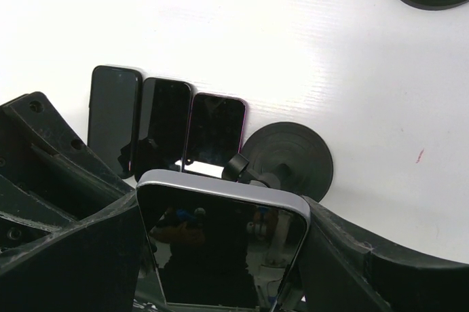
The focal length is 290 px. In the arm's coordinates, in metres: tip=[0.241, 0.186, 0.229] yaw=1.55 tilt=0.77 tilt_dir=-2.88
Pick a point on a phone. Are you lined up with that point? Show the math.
Phone: at (115, 81)
Going straight down, the gripper lands at: (221, 197)
Offset right in the image ≈ -0.209 m
Offset up in the image ≈ 0.089 m
Image right, in the arm's axes = (cos(yaw), sin(yaw)) = (cos(1.55), sin(1.55)) = (0.021, 1.000)
Image up, in the arm's axes = (-sin(yaw), cos(yaw)) = (-1.000, 0.021)
Move = offset right × image right + offset up × image up = -0.209 × (0.021, 1.000) + 0.089 × (-1.000, 0.021) = (-0.093, -0.207) m
New position = tip + move = (0.241, 0.186) + (-0.093, -0.207) = (0.148, -0.021) m
Length of the move = √((-0.093)² + (-0.207)²) = 0.227 m
Lined up (within 0.02 m)? 0.227 ≥ 0.02, so no
